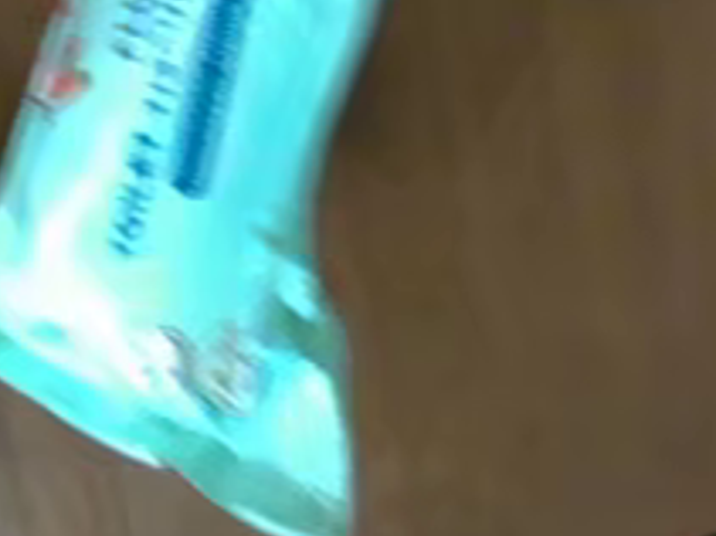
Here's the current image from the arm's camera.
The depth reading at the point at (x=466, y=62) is 22.2 centimetres.
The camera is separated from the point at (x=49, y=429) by 21.4 centimetres.
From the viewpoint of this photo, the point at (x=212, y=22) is 15.3 centimetres away.
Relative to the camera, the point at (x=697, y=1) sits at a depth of 23.6 centimetres.
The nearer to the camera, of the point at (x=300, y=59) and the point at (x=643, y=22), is the point at (x=300, y=59).
